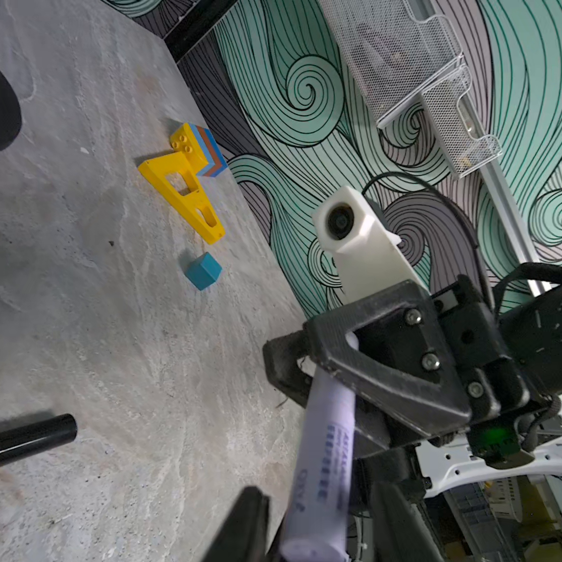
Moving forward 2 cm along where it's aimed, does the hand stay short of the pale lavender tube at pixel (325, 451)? no
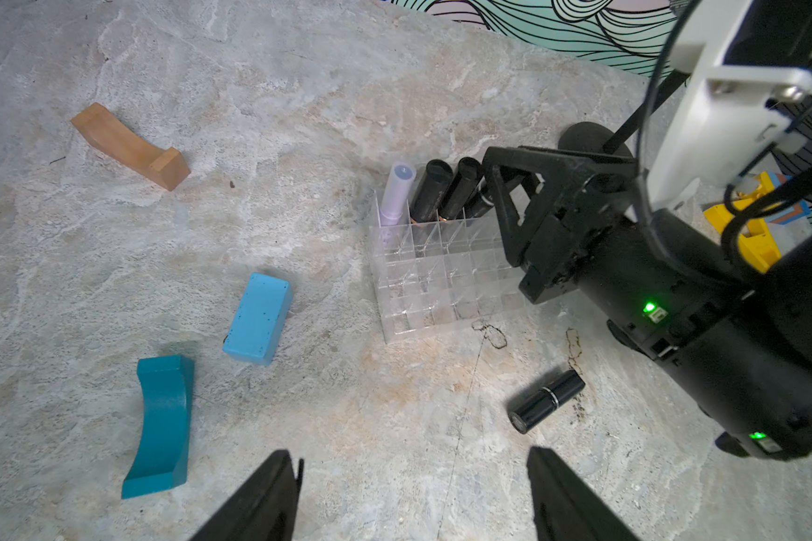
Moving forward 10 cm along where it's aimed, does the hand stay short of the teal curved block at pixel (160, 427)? no
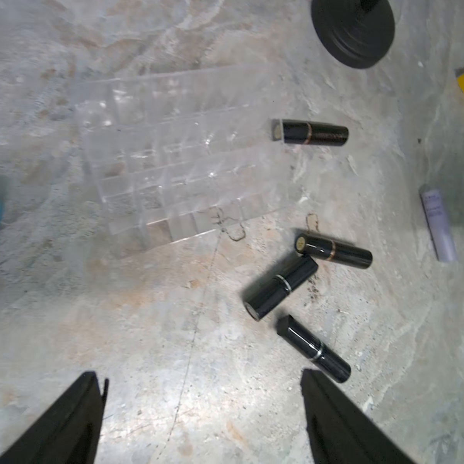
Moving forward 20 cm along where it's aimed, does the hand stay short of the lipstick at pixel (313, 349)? no
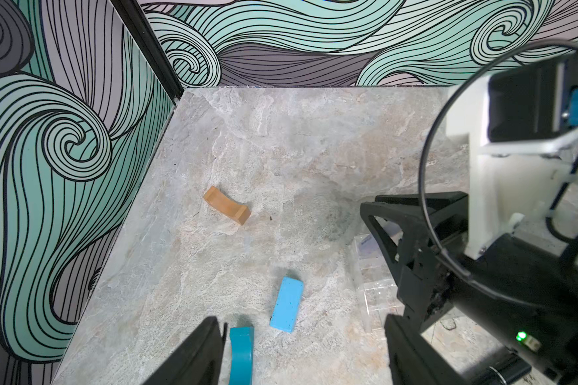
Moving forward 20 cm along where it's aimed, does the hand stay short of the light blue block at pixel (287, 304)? no
